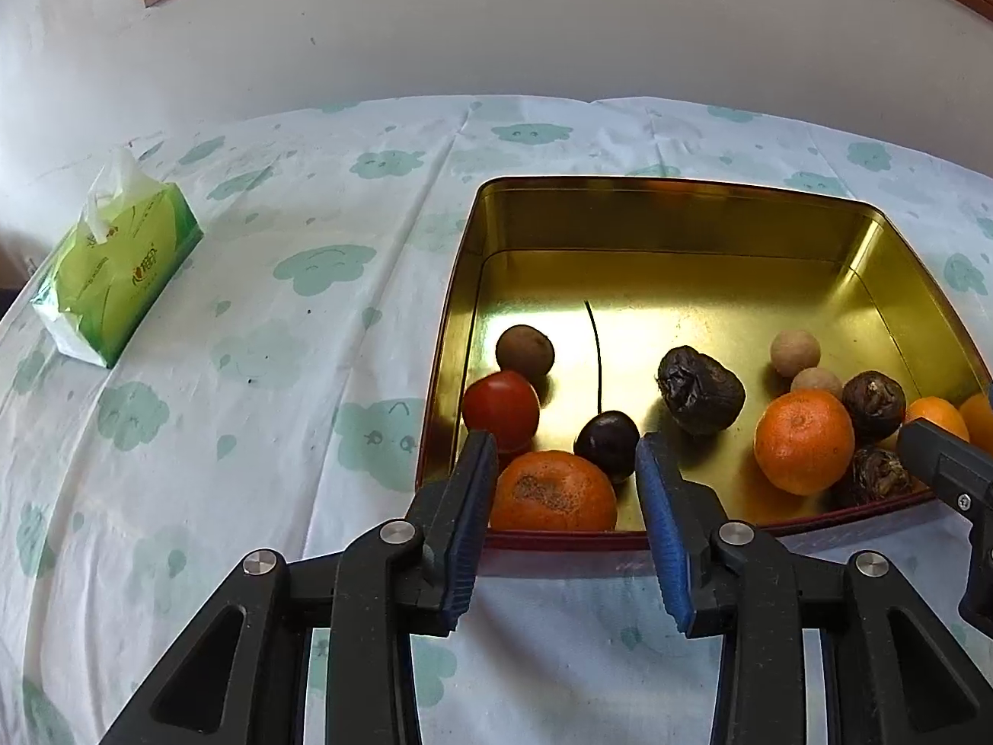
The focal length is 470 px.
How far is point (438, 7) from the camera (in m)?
0.469
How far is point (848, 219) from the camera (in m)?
0.243
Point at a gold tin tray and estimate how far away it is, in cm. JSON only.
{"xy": [711, 268], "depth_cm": 26.1}
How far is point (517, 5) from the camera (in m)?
0.468
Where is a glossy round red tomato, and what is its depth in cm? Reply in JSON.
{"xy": [499, 405], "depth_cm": 16.8}
